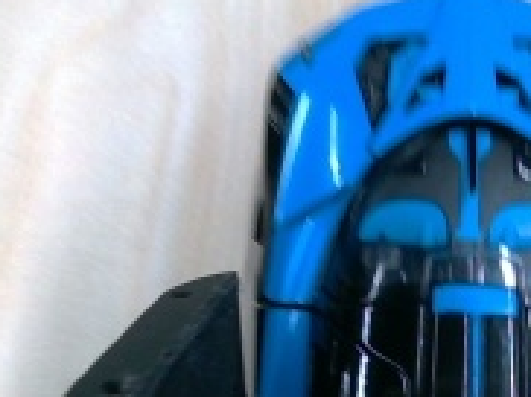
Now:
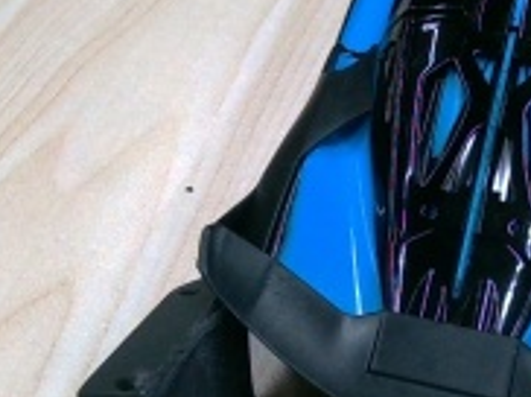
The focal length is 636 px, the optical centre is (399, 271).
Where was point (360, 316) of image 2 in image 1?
out of view
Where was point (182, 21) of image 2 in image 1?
[43, 281]
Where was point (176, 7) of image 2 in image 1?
[28, 260]
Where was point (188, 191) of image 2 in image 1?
out of view
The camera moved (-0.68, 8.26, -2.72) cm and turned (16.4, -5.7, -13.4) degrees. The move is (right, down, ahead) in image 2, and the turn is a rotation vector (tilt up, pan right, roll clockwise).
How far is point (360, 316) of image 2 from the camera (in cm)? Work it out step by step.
In image 1: out of view, so can't triangulate
Depth ≈ 7.2 cm
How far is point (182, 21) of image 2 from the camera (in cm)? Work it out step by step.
In image 1: (43, 281)
Lens distortion: small
Corrected for the turn = (43, 281) rotated by (-16.4, 5.7, 13.4) degrees = (100, 386)
Parallax in y = 386 - 21 = 365 px
Pixels from centre = 386 - 271 = 115 px
Depth = (focal length · move down - pixels from centre · move ahead) / parallax = (636 · 8.26 - 115 · (-2.72)) / 365 = (5253.36 - (-312.8)) / 365 = 5566.16 / 365 = 15.2 cm
